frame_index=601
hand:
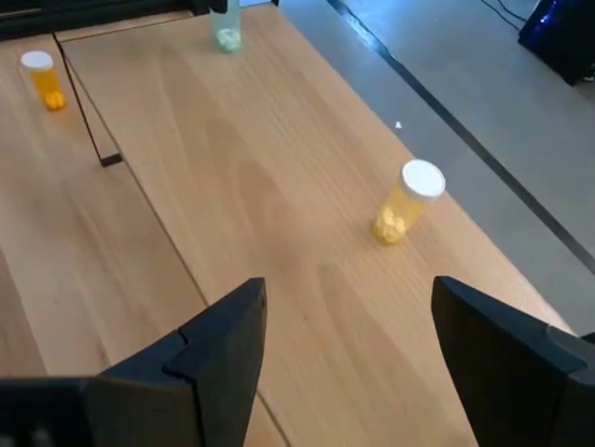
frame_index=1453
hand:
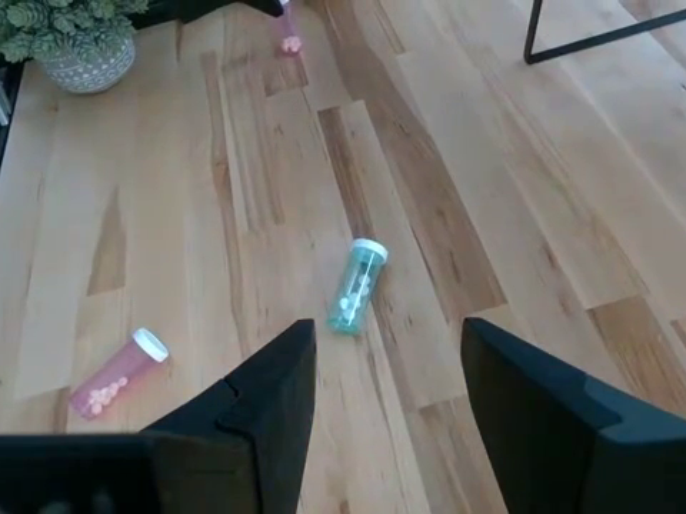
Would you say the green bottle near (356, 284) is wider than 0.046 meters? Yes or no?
No.
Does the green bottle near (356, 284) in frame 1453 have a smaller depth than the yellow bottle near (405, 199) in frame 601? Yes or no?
No.
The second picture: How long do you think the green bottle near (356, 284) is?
0.067 meters.
